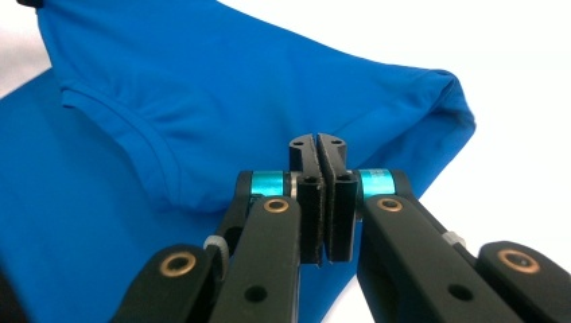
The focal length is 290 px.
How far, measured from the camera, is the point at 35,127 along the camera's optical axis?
0.800 feet

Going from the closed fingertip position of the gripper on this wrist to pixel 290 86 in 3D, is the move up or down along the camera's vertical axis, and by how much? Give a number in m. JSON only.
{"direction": "up", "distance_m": 0.057}

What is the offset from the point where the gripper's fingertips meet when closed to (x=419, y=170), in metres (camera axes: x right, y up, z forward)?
(0.070, 0.001, 0.058)

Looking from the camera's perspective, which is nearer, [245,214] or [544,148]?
[245,214]

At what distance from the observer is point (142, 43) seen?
0.21m

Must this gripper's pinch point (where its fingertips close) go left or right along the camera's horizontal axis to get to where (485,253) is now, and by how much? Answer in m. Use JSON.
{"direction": "right", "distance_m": 0.031}

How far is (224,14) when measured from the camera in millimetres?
225

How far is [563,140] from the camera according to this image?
0.572 ft

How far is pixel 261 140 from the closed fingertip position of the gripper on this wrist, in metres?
0.08

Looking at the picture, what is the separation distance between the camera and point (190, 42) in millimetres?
215

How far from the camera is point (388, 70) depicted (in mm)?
192

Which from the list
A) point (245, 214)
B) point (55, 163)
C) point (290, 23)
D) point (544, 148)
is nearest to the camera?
point (245, 214)

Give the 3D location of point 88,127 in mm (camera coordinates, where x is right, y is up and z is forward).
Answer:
(-160, 28, 236)

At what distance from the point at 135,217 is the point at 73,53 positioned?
13.1cm

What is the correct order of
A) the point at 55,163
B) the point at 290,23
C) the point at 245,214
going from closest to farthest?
1. the point at 245,214
2. the point at 55,163
3. the point at 290,23

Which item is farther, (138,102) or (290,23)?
(290,23)

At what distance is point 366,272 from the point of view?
0.252ft

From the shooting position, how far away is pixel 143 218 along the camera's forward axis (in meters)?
0.18

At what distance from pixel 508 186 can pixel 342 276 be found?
0.11 meters

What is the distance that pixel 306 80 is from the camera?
0.20 metres

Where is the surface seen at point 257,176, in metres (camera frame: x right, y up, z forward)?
(-0.009, -0.005, 0.093)

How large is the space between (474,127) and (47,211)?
0.28 m

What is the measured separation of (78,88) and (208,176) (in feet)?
0.38

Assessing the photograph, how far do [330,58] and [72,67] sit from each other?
184mm

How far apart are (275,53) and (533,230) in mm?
187

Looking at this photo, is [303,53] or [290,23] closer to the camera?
[303,53]

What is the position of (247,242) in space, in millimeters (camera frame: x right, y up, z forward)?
(-8, -17, 61)
